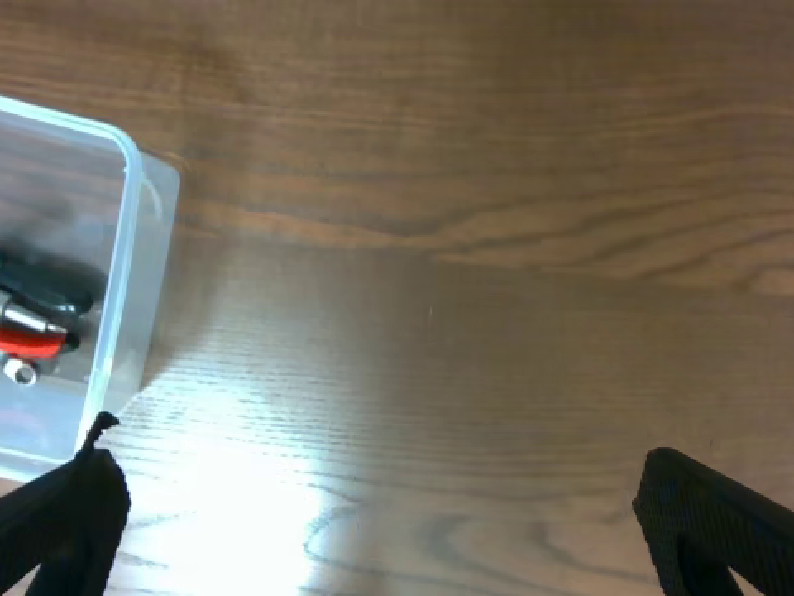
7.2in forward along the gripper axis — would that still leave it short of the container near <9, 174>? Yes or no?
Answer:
yes
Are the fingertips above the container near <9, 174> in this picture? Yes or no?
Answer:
no
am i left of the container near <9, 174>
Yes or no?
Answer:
no
